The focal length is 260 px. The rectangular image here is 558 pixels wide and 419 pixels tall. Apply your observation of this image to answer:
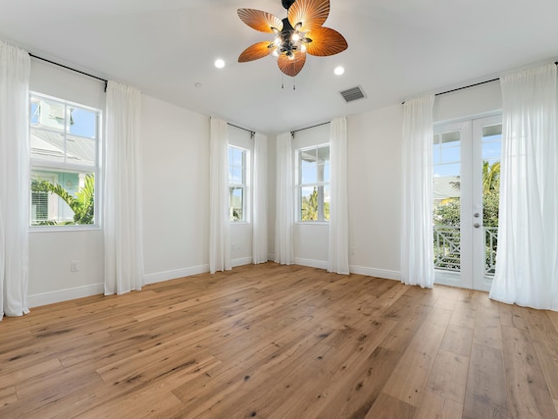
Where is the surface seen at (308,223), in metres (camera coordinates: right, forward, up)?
(0.61, 5.44, -0.29)

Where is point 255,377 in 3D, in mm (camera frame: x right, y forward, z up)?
(-156, 1660, -1089)

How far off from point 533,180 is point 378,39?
96.4 inches

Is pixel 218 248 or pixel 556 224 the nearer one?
pixel 556 224

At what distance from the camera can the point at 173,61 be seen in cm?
310

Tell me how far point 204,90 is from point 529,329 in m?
4.68

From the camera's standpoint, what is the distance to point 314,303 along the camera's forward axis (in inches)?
121

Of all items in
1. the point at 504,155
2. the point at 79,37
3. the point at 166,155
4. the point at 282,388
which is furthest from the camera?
the point at 166,155

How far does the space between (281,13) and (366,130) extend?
104 inches

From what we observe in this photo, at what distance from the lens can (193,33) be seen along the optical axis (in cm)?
267

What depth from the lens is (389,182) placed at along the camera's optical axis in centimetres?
436

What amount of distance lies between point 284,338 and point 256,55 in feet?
8.91

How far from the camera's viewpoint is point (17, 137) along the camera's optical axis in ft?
8.73

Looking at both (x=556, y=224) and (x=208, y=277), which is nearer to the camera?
(x=556, y=224)

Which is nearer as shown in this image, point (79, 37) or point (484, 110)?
point (79, 37)

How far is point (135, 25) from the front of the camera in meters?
2.51

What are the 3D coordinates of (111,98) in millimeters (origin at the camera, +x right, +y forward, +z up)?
(-2274, 3390, 1499)

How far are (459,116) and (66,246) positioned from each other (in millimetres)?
5557

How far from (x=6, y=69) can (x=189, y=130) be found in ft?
7.38

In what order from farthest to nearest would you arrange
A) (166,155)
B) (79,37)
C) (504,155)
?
(166,155)
(504,155)
(79,37)

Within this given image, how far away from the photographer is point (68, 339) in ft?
6.95

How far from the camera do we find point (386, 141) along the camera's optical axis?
14.4 ft

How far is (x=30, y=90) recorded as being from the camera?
9.36 ft
